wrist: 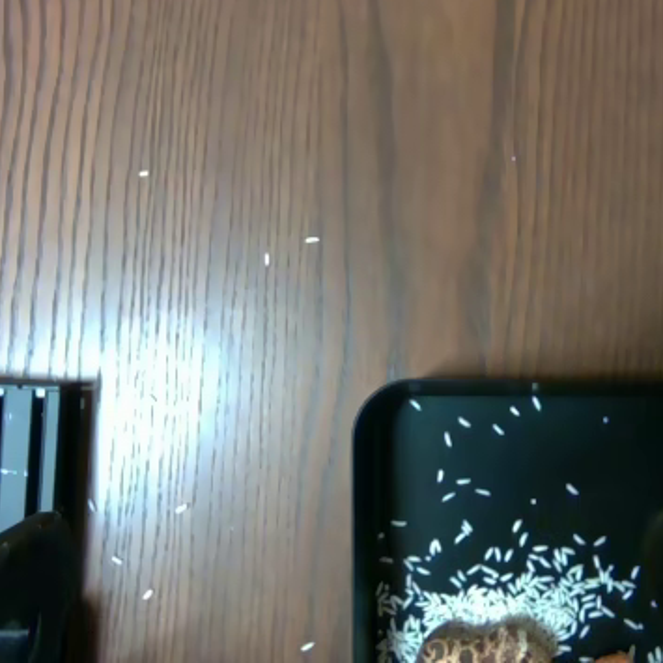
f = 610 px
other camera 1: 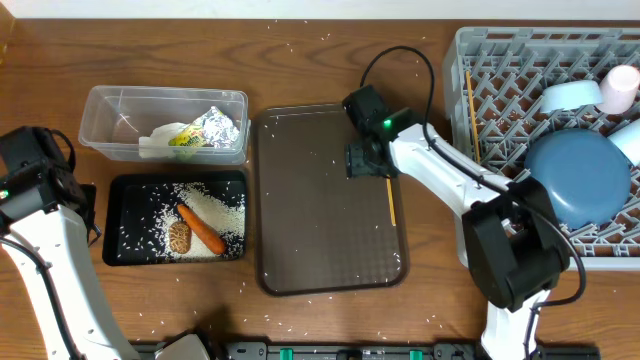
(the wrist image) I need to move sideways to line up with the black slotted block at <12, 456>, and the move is 163 mm left.
